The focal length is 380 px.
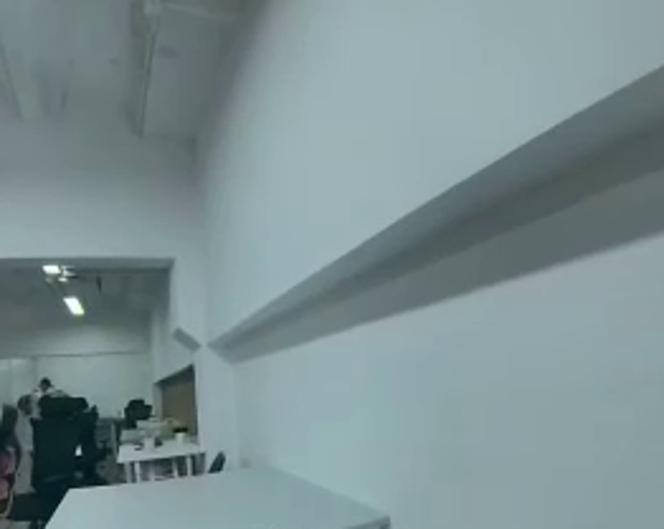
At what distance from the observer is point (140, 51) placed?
7.754ft

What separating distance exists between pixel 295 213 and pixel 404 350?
2.092 ft

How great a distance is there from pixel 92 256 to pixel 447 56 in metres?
2.613

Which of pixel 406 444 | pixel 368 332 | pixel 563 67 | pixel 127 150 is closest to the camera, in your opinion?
pixel 563 67

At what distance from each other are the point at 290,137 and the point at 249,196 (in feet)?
1.589

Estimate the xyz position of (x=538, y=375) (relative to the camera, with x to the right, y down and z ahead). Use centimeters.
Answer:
(43.3, 21.2, 73.5)

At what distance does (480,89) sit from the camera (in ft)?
2.399

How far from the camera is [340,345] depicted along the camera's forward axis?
1.392m

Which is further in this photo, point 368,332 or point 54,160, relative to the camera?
point 54,160

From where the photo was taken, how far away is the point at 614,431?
57.8cm

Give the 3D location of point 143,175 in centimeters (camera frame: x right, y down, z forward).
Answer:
(-148.6, -76.8, 287.1)

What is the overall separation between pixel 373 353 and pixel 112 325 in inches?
177.24

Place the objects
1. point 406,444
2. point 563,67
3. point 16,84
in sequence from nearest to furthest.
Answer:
1. point 563,67
2. point 406,444
3. point 16,84

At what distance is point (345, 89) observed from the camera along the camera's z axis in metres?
1.157

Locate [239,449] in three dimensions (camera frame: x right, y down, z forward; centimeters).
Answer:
(-62.5, 127.7, 236.9)

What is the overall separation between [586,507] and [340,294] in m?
1.021

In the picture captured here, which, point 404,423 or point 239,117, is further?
point 239,117

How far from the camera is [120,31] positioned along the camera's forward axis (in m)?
2.155

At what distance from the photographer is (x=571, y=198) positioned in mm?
727

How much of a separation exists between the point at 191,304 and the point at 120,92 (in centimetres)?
177.9

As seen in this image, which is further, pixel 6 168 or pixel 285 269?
pixel 6 168

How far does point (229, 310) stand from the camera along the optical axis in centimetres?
211.4

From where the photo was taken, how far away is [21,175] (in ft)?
7.828
